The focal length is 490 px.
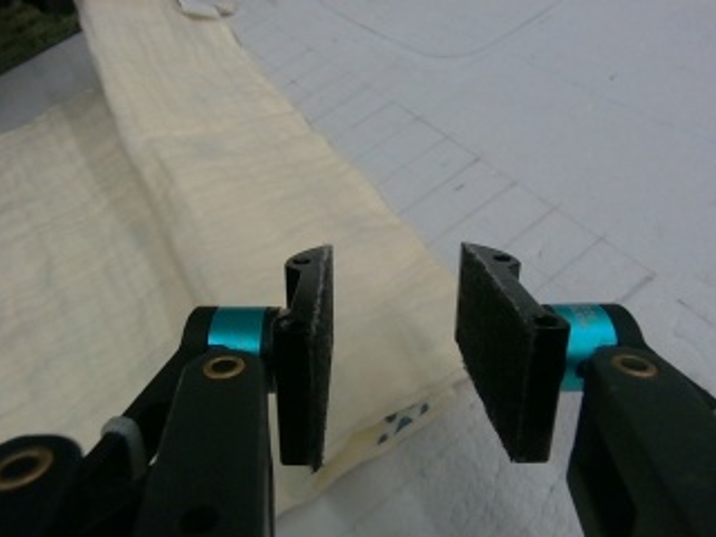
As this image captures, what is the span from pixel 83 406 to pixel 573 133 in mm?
214

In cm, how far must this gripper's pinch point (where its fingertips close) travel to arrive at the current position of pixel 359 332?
5.6

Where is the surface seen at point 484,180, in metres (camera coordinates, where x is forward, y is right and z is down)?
(0.193, 0.050, -0.035)

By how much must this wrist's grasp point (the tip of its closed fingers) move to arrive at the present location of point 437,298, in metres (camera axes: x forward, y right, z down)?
(0.054, 0.021, 0.004)

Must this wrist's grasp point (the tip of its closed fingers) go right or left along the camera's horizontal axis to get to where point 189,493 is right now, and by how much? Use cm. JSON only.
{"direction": "left", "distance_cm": 2.3}

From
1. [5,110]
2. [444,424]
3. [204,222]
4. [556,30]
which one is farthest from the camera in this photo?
[5,110]

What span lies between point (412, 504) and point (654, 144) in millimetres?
156

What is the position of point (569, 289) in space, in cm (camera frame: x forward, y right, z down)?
(15.8, 6.8, 0.7)

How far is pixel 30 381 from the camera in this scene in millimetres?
185

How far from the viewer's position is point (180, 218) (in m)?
0.20

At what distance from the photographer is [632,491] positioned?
0.184 ft

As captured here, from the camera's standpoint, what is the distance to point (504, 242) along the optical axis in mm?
174

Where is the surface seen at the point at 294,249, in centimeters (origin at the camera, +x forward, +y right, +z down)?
(19.3, -2.5, -0.8)

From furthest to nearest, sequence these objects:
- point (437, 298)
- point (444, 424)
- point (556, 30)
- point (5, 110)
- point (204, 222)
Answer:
1. point (5, 110)
2. point (556, 30)
3. point (204, 222)
4. point (437, 298)
5. point (444, 424)

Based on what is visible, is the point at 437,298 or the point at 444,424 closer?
the point at 444,424

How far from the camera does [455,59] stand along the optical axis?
0.24m

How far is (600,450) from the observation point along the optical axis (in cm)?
6.7

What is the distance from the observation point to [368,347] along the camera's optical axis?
162 millimetres

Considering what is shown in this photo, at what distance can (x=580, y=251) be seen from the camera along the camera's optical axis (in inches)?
6.49

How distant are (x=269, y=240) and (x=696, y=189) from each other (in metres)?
0.16

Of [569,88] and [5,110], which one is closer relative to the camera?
[569,88]

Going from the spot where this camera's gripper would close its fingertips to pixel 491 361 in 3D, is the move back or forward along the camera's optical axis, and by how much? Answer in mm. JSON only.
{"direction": "back", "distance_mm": 26}

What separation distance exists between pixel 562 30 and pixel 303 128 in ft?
0.44

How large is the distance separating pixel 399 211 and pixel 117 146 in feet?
0.57

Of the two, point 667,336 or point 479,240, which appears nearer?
point 667,336

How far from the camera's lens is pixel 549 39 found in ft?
0.77

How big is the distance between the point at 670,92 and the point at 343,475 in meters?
0.19
